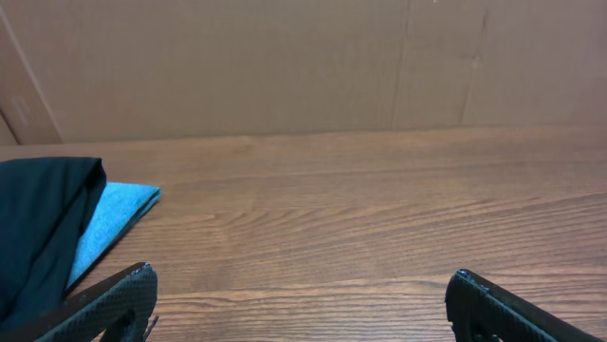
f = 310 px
Operator: Along the approach direction, how far must the gripper still advance to reach the black fabric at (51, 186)?
Robot: The black fabric is 216 millimetres ahead.
Operator: Tell me the sideways distance I'd have to cover to line up with the black fabric.
Robot: Something like 272 millimetres to the left.
